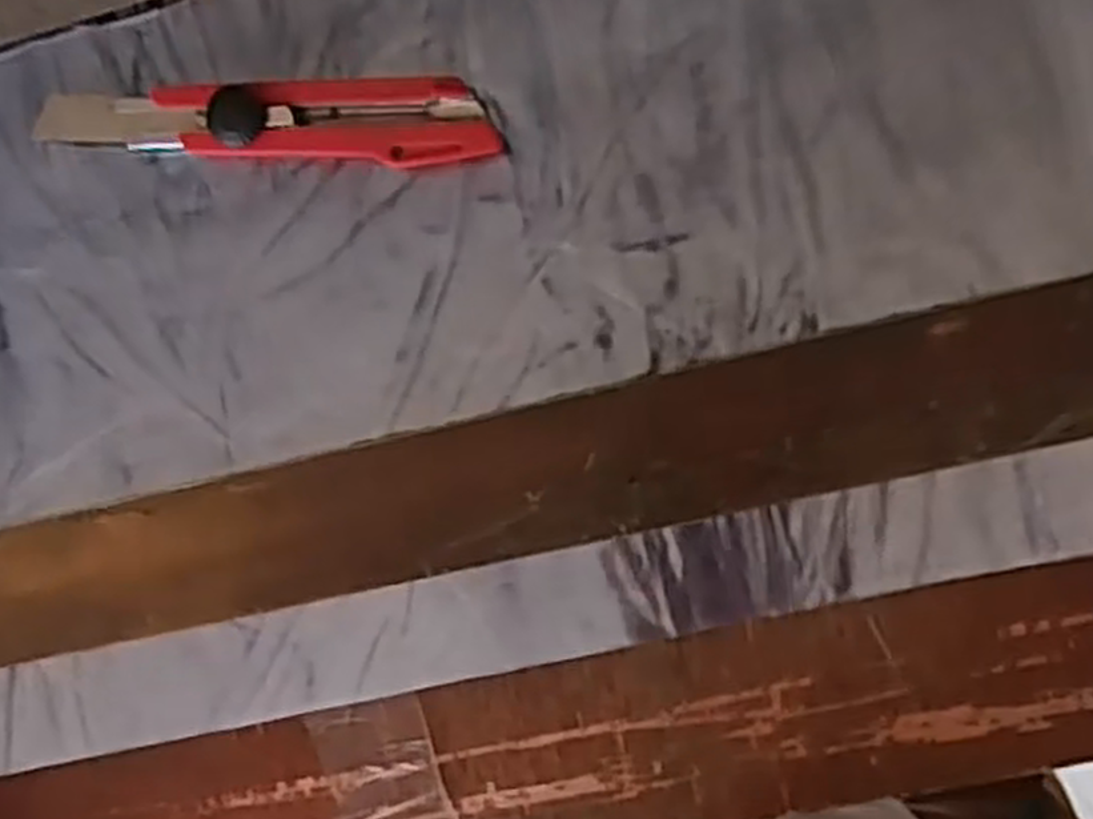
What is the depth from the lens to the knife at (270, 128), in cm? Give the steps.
Edges: (35, 122), (497, 125)
Real size parallel to the image plane ≈ 17.8 cm
Size in pixels = √((497 - 35)² + (125 - 122)²) = 462 px
Focal length ≈ 1070 px
Depth = focal length × real size / size in pixels = 1070 × 17.8 / 462 = 41.2 cm
